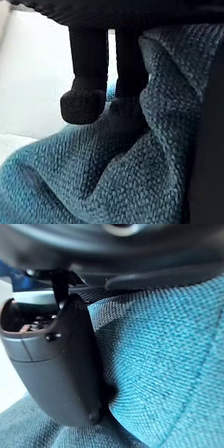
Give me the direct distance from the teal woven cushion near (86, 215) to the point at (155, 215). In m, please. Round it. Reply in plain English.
Just about 0.02 m.
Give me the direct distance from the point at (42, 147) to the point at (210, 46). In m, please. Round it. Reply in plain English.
Just about 0.06 m.
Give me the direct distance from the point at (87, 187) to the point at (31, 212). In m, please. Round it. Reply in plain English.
Just about 0.02 m.
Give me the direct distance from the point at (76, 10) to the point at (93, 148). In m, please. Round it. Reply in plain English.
Just about 0.04 m.
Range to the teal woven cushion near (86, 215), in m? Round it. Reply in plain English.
Approximately 0.08 m.
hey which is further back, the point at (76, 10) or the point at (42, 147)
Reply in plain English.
The point at (42, 147) lies farther out.
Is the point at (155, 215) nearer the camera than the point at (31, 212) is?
yes
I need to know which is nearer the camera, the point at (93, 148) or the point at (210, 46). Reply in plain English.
The point at (210, 46) sits closer.
